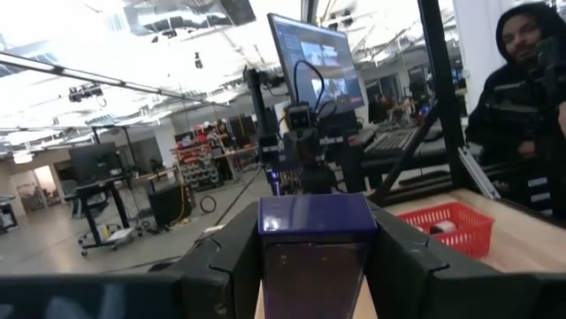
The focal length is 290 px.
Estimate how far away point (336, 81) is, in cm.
136.8
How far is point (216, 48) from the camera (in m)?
4.75
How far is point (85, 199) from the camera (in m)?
3.46
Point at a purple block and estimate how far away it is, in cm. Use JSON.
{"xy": [317, 227], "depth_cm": 7.8}
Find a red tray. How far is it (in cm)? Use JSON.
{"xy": [469, 239], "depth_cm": 43.8}
